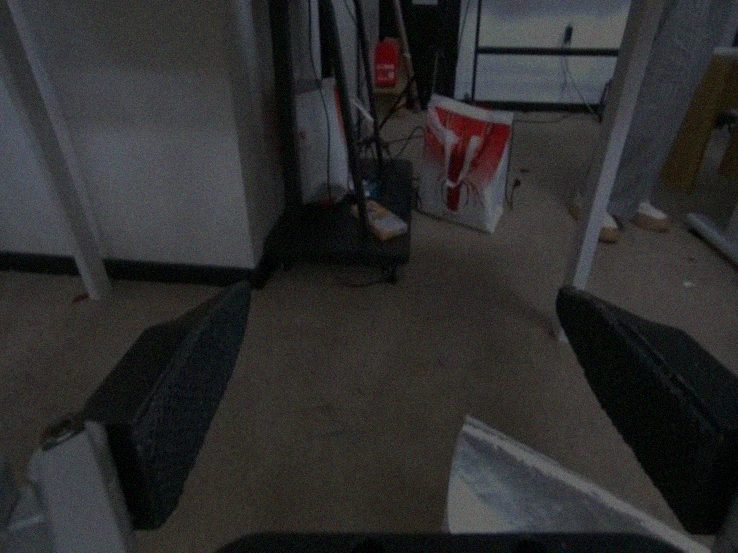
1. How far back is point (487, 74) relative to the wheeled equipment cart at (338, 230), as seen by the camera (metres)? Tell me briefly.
Estimated 1.531 m.
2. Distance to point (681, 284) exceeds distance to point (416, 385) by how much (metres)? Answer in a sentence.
My estimate is 0.279 m.
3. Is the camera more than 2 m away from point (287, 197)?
no
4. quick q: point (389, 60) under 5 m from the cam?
yes
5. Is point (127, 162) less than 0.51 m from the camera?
no
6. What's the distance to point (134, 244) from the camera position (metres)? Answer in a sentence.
I'd say 1.038 m.
